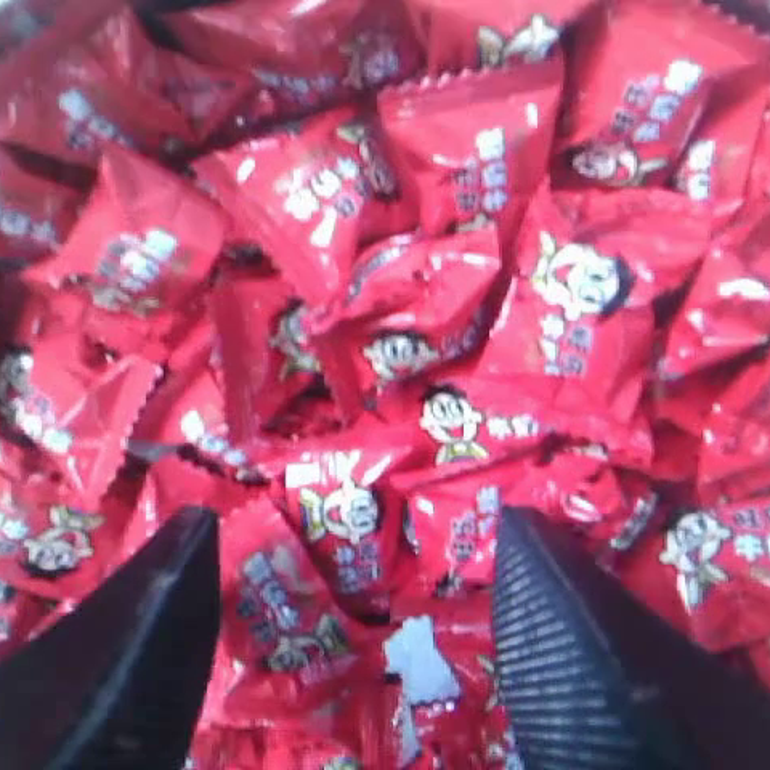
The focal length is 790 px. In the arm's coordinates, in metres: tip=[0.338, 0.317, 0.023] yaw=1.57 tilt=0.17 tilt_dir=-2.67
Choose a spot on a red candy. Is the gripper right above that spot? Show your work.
Red candy: pixel (344, 517)
Where the gripper would land: (363, 520)
Offset right in the picture ~ -0.003 m
Offset up in the picture ~ 0.001 m
Picture right, in the arm's axes = (cos(yaw), sin(yaw)) = (cos(1.57), sin(1.57)) = (0.001, 1.000)
Picture up, in the arm's axes = (-sin(yaw), cos(yaw)) = (-1.000, 0.001)
Move = offset right * picture right + offset up * picture up = -0.003 * (0.001, 1.000) + 0.001 * (-1.000, 0.001) = (-0.001, -0.003) m
Goal = tip + move = (0.338, 0.317) + (-0.001, -0.003) = (0.337, 0.314) m
Length of the move = sqrt((-0.001)**2 + (-0.003)**2) = 0.003 m
Lined up (within 0.02 m)? 0.003 < 0.02, so yes
